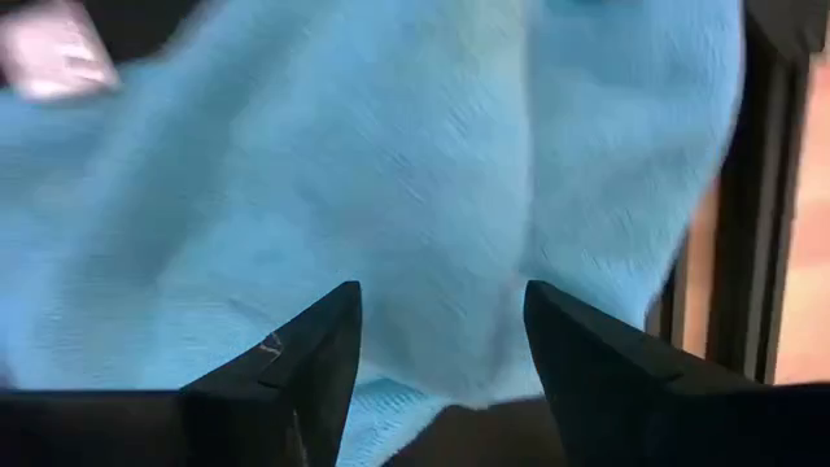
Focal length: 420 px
How far away along the pointing direction is the light blue towel seen at (438, 149) from the gripper fingertips? Measure in inches. -> approximately 1.3 in
How much up-down offset separates the light blue towel seen at (438, 149) from the TCP's approach line in the tool frame? Measure in inches. -> up: 1.4 in
